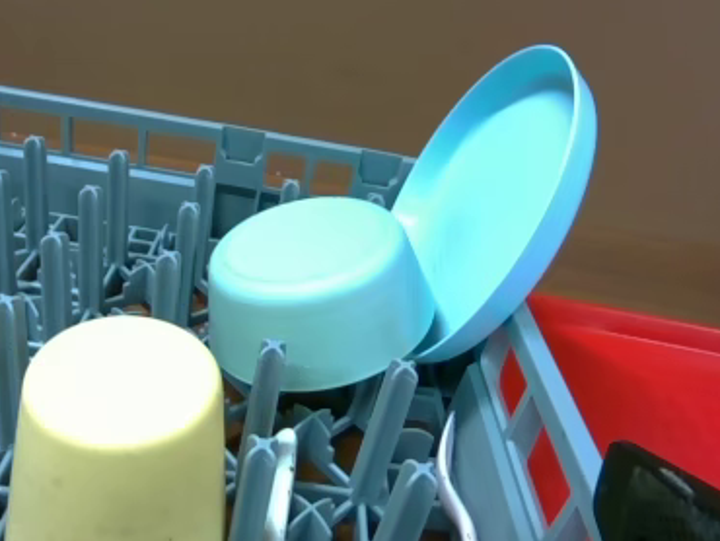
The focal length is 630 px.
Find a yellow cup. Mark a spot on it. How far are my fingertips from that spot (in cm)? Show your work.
Where the fingertips would meet: at (289, 474), depth ≈ 9.5 cm
Yellow cup: at (119, 464), depth ≈ 16.4 cm
Forward = object depth − fingertip depth = 16.4 − 9.5 = 6.9 cm
Right of the fingertips ≈ -4.5 cm
Down from the fingertips ≈ 2.2 cm
Total distance = √(forward² + right² + down²) = √(6.9² + (-4.5)² + 2.2²) = 8.5 cm
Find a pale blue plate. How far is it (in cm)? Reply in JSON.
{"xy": [491, 197], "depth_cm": 35.2}
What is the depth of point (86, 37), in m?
0.544
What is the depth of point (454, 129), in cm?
39.6
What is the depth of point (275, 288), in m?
0.279
